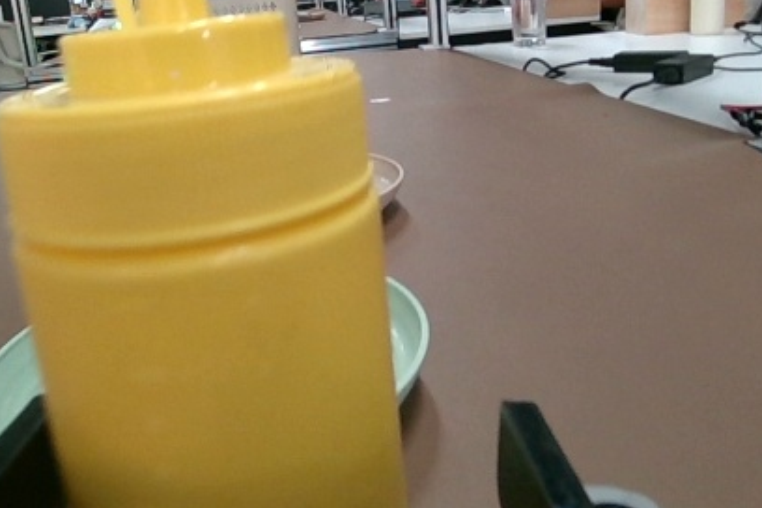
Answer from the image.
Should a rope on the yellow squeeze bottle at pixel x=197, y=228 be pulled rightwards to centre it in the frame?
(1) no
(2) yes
2
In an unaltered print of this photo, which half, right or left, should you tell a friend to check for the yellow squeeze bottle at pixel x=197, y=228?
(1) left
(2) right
1
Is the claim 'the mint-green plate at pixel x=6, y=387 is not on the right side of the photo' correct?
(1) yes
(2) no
1
